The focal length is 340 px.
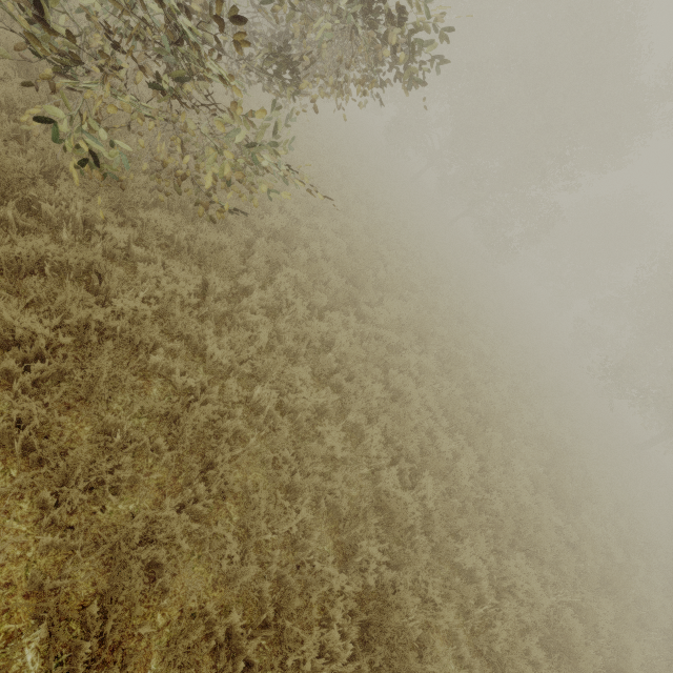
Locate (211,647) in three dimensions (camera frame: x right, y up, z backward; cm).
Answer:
(-112, -278, -302)

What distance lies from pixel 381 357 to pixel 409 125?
24746mm

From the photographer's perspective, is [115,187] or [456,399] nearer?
[115,187]

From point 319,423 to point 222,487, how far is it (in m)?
2.25

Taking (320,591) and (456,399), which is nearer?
(320,591)

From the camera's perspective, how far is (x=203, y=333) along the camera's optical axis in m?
5.09

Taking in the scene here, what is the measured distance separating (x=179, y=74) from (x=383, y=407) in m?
6.02

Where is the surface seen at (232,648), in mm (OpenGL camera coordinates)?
(-1008, -3033, -3273)

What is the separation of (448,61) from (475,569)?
320 inches

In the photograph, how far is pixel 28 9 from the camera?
3895mm

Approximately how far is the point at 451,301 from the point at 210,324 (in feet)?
40.6

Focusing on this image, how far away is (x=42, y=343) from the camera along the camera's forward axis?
141 inches

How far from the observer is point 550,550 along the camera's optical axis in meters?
7.39

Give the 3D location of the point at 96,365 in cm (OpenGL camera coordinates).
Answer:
(-248, -30, -348)

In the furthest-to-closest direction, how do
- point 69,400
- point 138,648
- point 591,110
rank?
1. point 591,110
2. point 69,400
3. point 138,648

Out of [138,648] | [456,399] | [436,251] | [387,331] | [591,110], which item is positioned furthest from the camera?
[591,110]

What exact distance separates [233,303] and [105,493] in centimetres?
349

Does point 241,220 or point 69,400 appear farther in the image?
point 241,220

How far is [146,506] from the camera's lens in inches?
140

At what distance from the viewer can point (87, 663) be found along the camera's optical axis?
8.78 feet

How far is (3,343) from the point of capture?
352 cm

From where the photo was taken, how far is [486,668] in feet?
16.0

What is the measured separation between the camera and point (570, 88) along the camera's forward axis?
60.4 feet
